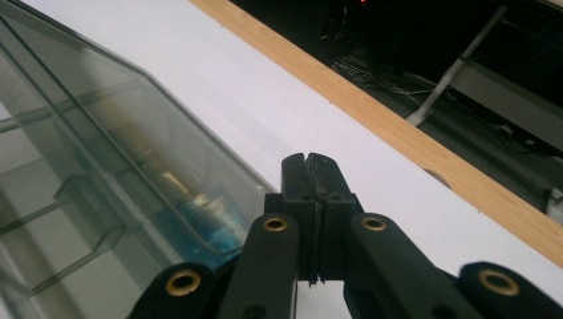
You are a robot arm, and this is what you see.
Measured from the camera, the closer of pixel [522, 181] and pixel [15, 140] is pixel [15, 140].
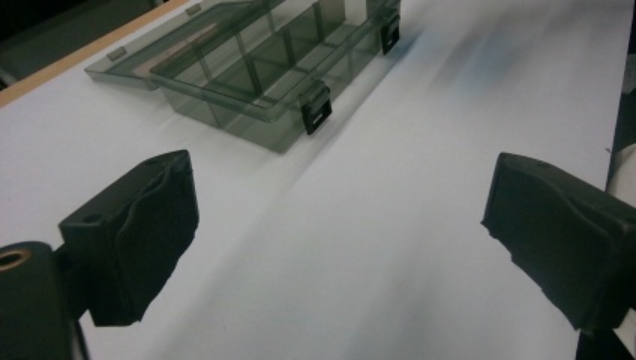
Measured from the camera, the closer of pixel [380, 59] and pixel [161, 81] is pixel [161, 81].
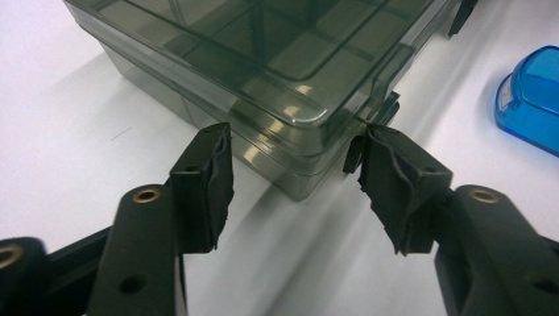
Measured from the camera, the closer of pixel [208, 285] and pixel [70, 171] is pixel [208, 285].
